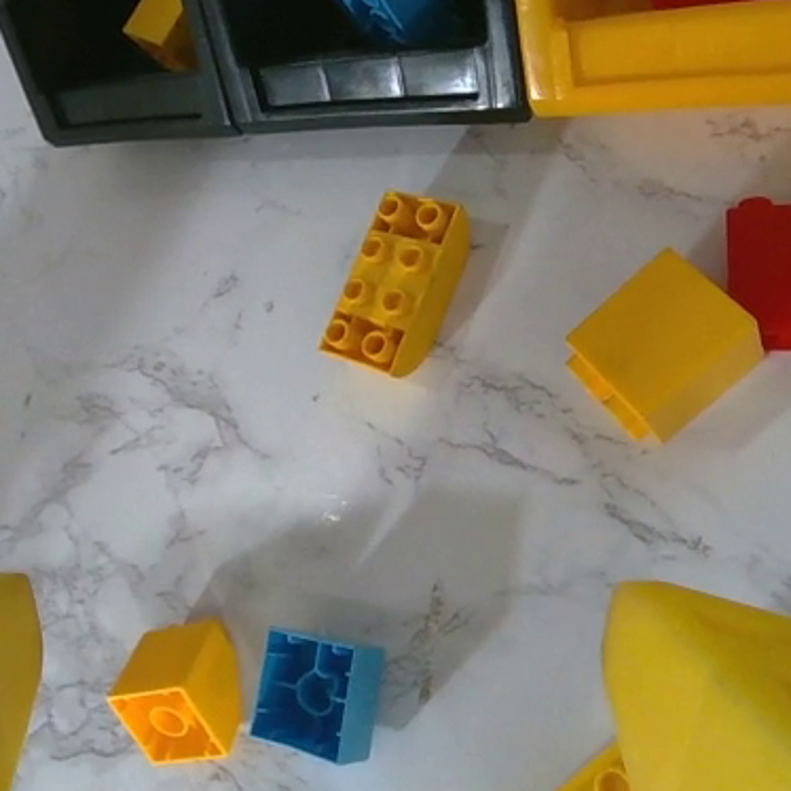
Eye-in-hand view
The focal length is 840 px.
With fingertips that can travel 30 cm in a straight line, would the gripper fail to reach the yellow bin @ x=698, y=51? True or false? Answer: false
Is it the orange eight-stud brick @ x=394, y=280 or the orange block @ x=663, y=341 that is closer to the gripper's fingertips? Answer: orange block
